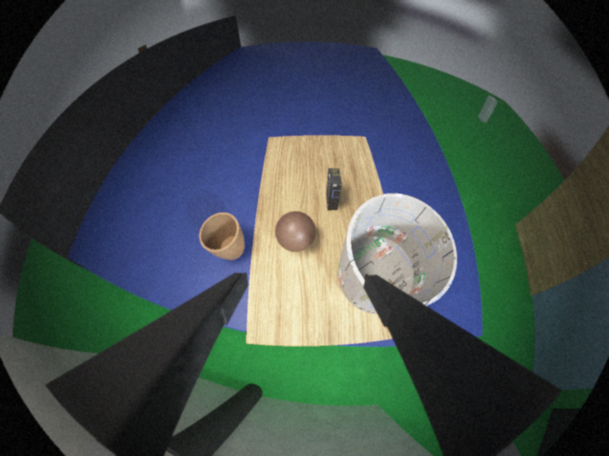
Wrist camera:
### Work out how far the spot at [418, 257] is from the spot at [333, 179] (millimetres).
192

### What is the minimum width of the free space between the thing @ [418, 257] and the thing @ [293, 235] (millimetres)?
48

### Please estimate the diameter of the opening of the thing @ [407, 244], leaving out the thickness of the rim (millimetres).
140

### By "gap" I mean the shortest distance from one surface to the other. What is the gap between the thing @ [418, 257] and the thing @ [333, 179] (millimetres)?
67

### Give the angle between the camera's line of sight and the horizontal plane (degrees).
62

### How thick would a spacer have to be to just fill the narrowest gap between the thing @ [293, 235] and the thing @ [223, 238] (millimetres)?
53

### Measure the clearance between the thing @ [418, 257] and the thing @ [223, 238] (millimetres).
154

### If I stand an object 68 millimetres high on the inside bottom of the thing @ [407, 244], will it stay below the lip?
yes

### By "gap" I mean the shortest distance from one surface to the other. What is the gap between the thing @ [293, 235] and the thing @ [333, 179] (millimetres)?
50

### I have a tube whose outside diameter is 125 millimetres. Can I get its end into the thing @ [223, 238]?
no

